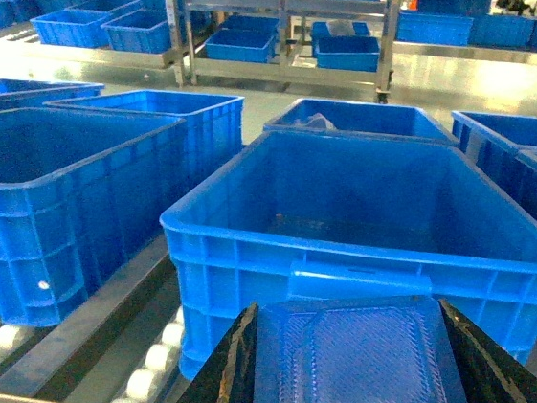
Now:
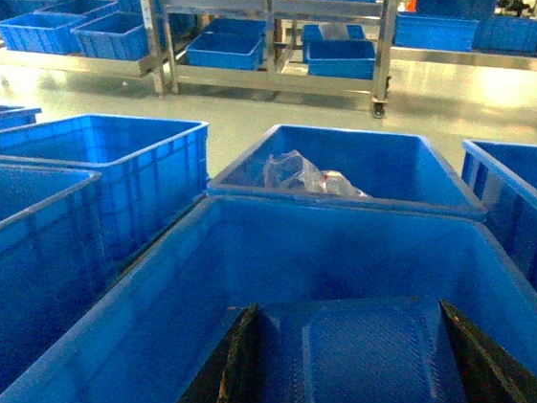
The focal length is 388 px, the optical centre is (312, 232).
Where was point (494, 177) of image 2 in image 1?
[473, 134]
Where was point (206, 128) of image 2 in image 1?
[242, 101]
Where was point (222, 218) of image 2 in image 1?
[275, 146]
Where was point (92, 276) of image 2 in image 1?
[177, 192]
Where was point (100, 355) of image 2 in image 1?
[231, 187]
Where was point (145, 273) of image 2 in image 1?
[244, 156]
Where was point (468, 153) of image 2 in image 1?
[455, 120]
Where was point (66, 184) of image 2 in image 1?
[161, 124]
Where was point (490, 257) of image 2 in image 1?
[457, 162]
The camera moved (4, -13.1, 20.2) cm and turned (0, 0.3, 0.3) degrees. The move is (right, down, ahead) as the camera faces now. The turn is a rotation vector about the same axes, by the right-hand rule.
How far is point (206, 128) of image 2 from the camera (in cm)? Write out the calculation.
Match in image 1: (242, 101)
Lens distortion: small
Corrected for the turn = (242, 101) rotated by (0, -0.3, -0.3) degrees = (239, 101)
Disparity in x = 239 - 206 = 33 px
Pixels from centre = 239 - 312 = -73 px
Depth = (focal length * move right - pixels from centre * move ahead) / disparity = (388 * 4 - (-73) * 20.2) / 33 = (1552 - (-1474.6)) / 33 = 3026.6 / 33 = 91.7 cm
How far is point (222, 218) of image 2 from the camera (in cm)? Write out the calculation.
Match in image 1: (275, 146)
Lens distortion: small
Corrected for the turn = (275, 146) rotated by (0, -0.3, -0.3) degrees = (272, 146)
Disparity in y = 146 - 218 = -72 px
Pixels from centre = 146 - 232 = -86 px
Depth = (focal length * move down - pixels from centre * move ahead) / disparity = (388 * (-13.1) - (-86) * 20.2) / (-72) = (-5082.8 - (-1737.2)) / (-72) = -3345.6 / (-72) = 46.5 cm
